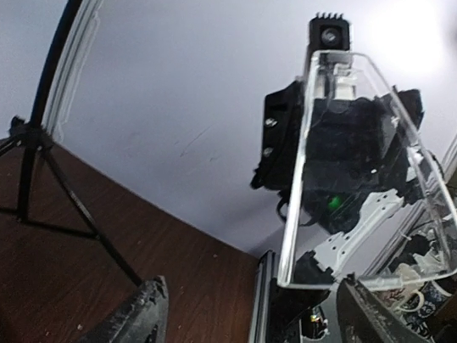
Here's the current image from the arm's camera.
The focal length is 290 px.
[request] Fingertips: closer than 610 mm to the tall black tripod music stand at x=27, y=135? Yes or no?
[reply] Yes.
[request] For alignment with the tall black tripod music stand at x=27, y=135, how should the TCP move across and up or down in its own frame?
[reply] Left 301 mm, down 25 mm.
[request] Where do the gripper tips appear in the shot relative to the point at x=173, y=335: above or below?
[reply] Above.
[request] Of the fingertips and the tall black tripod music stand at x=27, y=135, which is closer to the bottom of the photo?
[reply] The fingertips.
